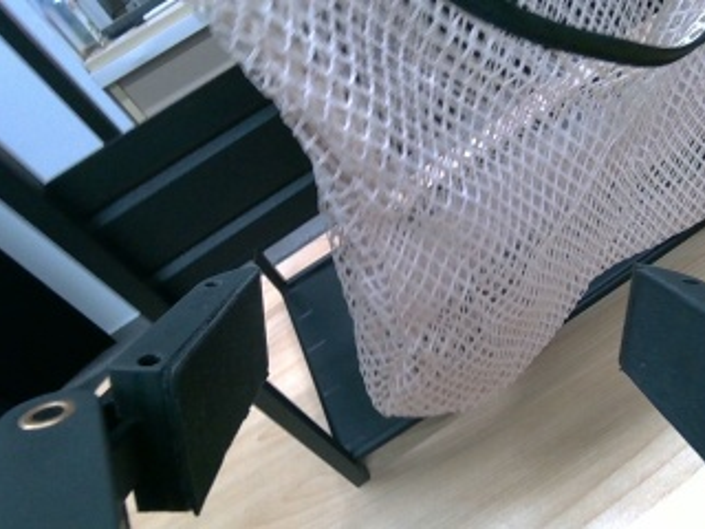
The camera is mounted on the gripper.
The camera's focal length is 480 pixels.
1. Tell me how far into the scene the surface at column 329, row 162 sits, measured from the camera. Roughly is fine.
15 cm
2. How far does the camera sit from the surface at column 397, row 62? Roughly is fine.
14 cm
3. For this image, determine the depth of the surface at column 296, row 155. Roughly is fine.
19 cm
4. Taking depth into account, what's the distance between the surface at column 620, row 212 and the surface at column 397, row 62? Roughly is fine.
15 cm
